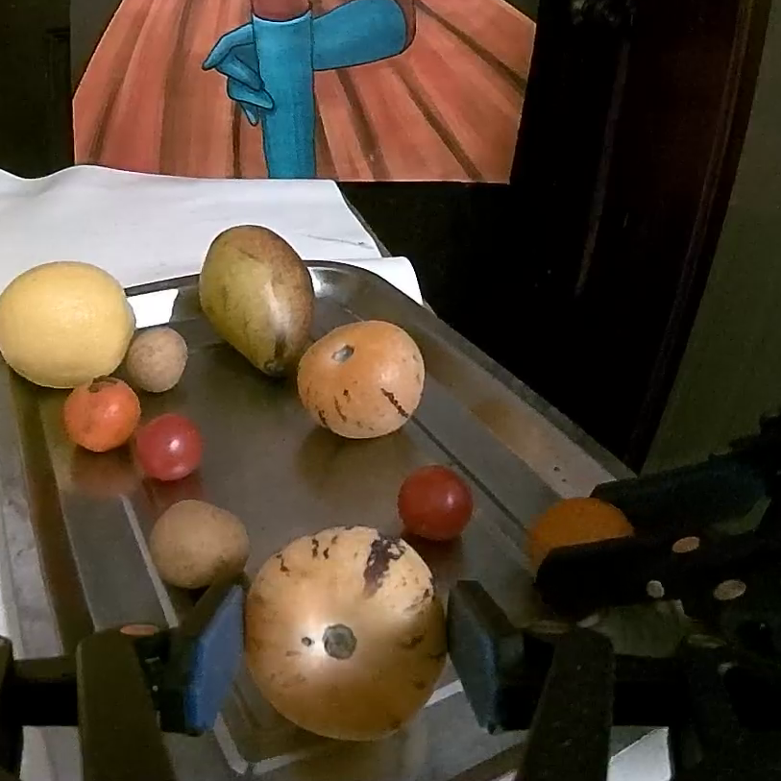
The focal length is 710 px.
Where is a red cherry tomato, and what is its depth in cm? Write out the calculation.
Location: (436, 500)
Endpoints: (398, 503), (473, 503)
Apparent size = 473 - 398 = 75 px
Physical size ≈ 2.4 cm
Depth = focal length × physical size / apparent size = 710 × 2.4 / 75 = 22.7 cm
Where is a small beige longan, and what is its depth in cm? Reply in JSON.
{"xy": [158, 353], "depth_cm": 28.8}
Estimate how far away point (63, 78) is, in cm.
71.6
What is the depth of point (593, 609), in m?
0.187
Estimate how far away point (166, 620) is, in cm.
19.9
